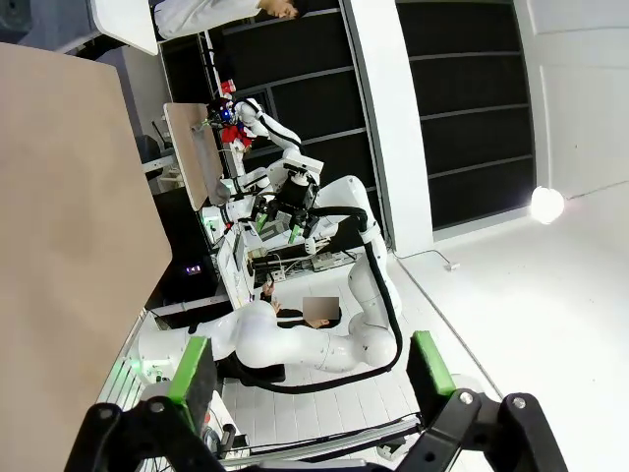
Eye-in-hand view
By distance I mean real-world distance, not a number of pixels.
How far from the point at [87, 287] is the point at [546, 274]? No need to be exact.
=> roughly 16 feet
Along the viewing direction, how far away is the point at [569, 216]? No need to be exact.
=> roughly 16 feet
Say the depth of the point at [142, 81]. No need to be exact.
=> roughly 11 feet
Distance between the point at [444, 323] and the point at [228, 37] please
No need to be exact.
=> roughly 14 feet
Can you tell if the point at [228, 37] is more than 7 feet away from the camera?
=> yes
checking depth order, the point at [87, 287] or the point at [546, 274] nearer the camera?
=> the point at [87, 287]
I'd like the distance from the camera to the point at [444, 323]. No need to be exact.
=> roughly 12 feet
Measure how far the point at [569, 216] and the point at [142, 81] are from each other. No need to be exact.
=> roughly 21 feet
